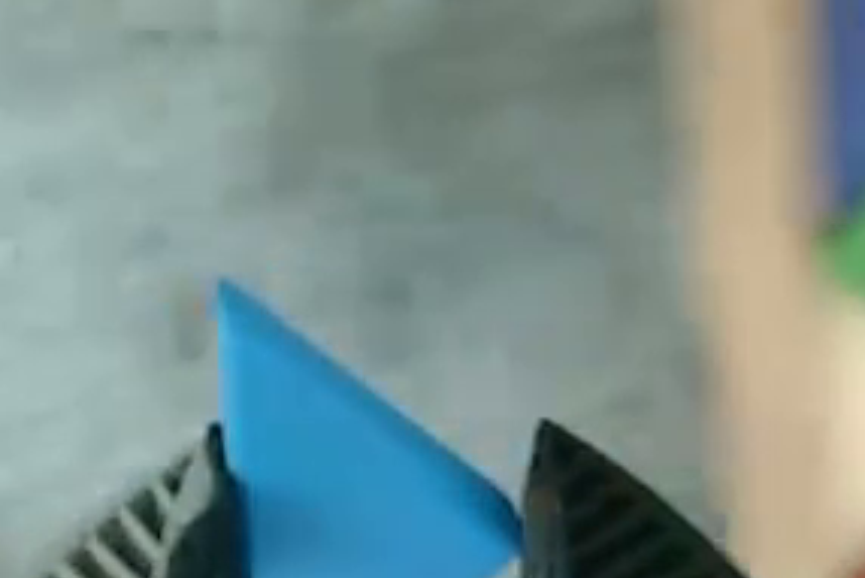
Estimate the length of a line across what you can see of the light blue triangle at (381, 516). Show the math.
Physical span ≈ 2.3 cm
Endpoints: (245, 529), (513, 504)
Span in pixels = √((513 − 245)² + (529 − 504)²) = 269 px
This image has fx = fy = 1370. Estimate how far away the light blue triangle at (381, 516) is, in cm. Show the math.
Distance from the camera = focal length × physical span ÷ span in pixels = 1370 × 2.3 ÷ 269 = 11.7 cm
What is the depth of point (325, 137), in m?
0.14
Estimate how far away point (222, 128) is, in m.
0.14
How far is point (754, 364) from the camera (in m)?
0.15
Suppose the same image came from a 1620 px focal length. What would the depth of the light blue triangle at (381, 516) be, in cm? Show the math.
Distance from the camera = focal length × physical span ÷ span in pixels = 1620 × 2.3 ÷ 269 = 13.9 cm
